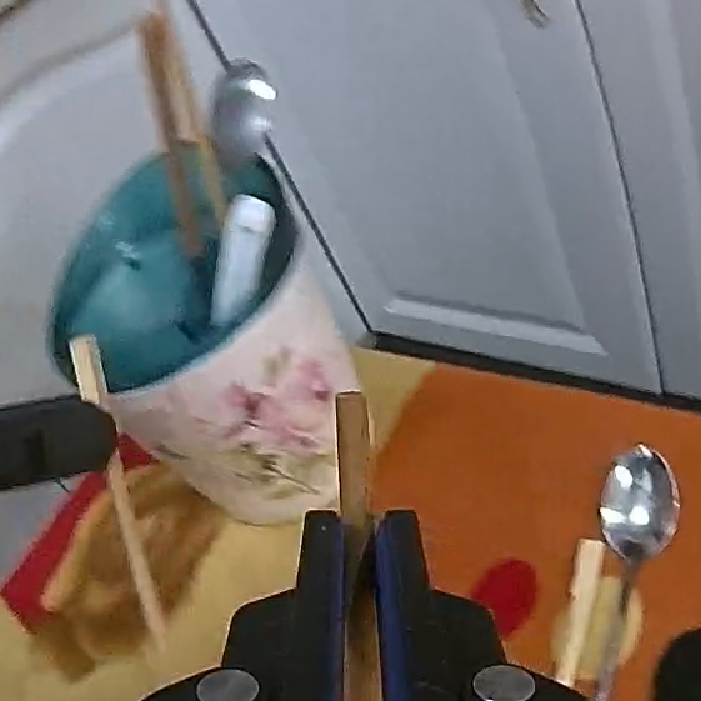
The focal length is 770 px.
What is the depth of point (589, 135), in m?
0.645
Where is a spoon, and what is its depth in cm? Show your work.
Position in the image: (241, 104)
Edge pixels: (232, 169), (250, 61)
Span in the image = √((250 - 232)² + (169 - 61)²) = 109 px
Physical span ≈ 4.8 cm
Depth = focal length × physical span / span in the image = 770 × 4.8 / 109 = 33.9 cm
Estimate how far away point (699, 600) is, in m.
0.244
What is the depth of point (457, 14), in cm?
62.7
